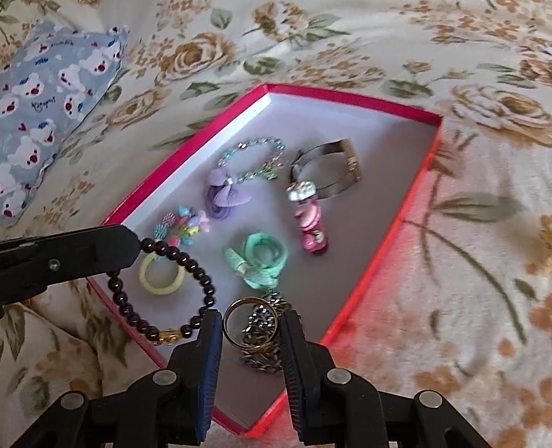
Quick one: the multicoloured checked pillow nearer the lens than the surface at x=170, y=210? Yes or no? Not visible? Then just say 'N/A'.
N/A

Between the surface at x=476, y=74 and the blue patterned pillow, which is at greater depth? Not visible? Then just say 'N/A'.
the blue patterned pillow

